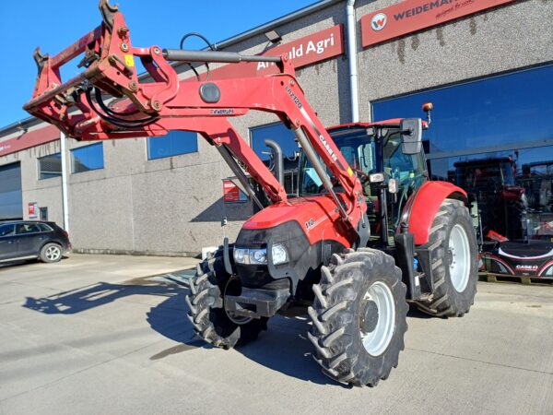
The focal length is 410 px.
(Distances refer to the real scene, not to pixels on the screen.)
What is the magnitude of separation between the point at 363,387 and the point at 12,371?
3499 millimetres

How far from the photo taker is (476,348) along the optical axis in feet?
12.8

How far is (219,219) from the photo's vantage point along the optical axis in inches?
465

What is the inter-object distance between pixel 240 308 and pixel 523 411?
218cm

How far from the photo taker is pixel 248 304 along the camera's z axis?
3492mm

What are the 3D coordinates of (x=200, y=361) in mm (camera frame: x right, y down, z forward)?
(-747, 1516, 4027)

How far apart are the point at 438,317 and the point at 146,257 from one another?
10.8m

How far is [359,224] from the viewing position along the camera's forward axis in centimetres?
393

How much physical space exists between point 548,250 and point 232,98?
5393 millimetres

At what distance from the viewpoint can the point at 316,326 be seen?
117 inches

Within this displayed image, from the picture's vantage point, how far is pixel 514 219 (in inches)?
291

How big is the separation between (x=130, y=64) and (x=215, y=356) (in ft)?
9.33

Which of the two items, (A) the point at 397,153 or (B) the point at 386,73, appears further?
(B) the point at 386,73

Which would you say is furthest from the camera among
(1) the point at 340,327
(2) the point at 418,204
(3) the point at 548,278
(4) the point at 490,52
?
(4) the point at 490,52

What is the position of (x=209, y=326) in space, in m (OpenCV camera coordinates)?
(-0.65, 1.16, 3.99)

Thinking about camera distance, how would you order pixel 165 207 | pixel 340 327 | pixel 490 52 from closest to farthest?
pixel 340 327 < pixel 490 52 < pixel 165 207

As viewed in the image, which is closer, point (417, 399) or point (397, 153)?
point (417, 399)

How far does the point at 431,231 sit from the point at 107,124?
3.33m

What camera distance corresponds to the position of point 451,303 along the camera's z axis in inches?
172

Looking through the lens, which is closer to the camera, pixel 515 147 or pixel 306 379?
pixel 306 379

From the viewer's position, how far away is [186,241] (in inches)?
504

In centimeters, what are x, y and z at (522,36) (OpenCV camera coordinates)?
(429, -299, 717)

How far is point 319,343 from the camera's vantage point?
296cm
